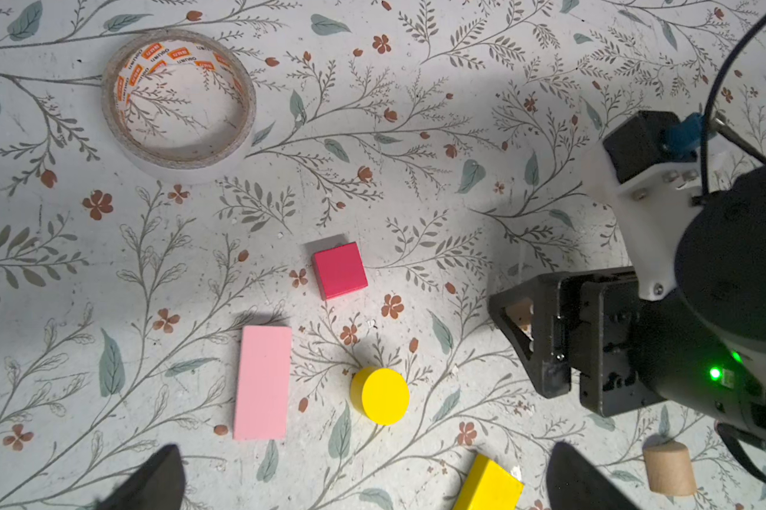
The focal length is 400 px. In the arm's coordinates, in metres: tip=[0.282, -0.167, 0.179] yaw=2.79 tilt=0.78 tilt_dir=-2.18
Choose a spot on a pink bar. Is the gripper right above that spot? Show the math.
Pink bar: pixel (267, 341)
Spot straight below the gripper: (294, 404)
Offset right in the picture ≈ -0.019 m
Offset up in the picture ≈ 0.035 m
Picture right, in the arm's axes = (cos(yaw), sin(yaw)) = (cos(2.79), sin(2.79)) = (-0.939, 0.344)
Picture up, in the arm's axes = (-sin(yaw), cos(yaw)) = (-0.344, -0.939)
Move = offset right × picture right + offset up × picture up = -0.019 × (-0.939, 0.344) + 0.035 × (-0.344, -0.939) = (0.006, -0.039) m
New position = tip + move = (0.282, -0.167) + (0.006, -0.039) = (0.288, -0.206) m
Length of the move = √(0.006² + (-0.039)²) = 0.039 m
Lined up (within 0.02 m)? 0.039 ≥ 0.02, so no
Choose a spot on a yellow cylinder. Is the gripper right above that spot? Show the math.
Yellow cylinder: pixel (377, 393)
Spot straight below the gripper: (294, 404)
Offset right in the picture ≈ 0.045 m
Offset up in the picture ≈ 0.007 m
Picture right, in the arm's axes = (cos(yaw), sin(yaw)) = (cos(2.79), sin(2.79)) = (-0.939, 0.344)
Picture up, in the arm's axes = (-sin(yaw), cos(yaw)) = (-0.344, -0.939)
Move = offset right × picture right + offset up × picture up = 0.045 × (-0.939, 0.344) + 0.007 × (-0.344, -0.939) = (-0.045, 0.009) m
New position = tip + move = (0.282, -0.167) + (-0.045, 0.009) = (0.237, -0.158) m
Length of the move = √((-0.045)² + 0.009²) = 0.046 m
Lined up (within 0.02 m)? 0.046 ≥ 0.02, so no
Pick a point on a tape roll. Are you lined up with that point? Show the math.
Tape roll: pixel (177, 88)
Spot straight below the gripper: (294, 404)
Offset right in the picture ≈ -0.089 m
Offset up in the picture ≈ 0.194 m
Picture right, in the arm's axes = (cos(yaw), sin(yaw)) = (cos(2.79), sin(2.79)) = (-0.939, 0.344)
Picture up, in the arm's axes = (-sin(yaw), cos(yaw)) = (-0.344, -0.939)
Move = offset right × picture right + offset up × picture up = -0.089 × (-0.939, 0.344) + 0.194 × (-0.344, -0.939) = (0.017, -0.213) m
New position = tip + move = (0.282, -0.167) + (0.017, -0.213) = (0.299, -0.380) m
Length of the move = √(0.017² + (-0.213)²) = 0.214 m
Lined up (within 0.02 m)? 0.214 ≥ 0.02, so no
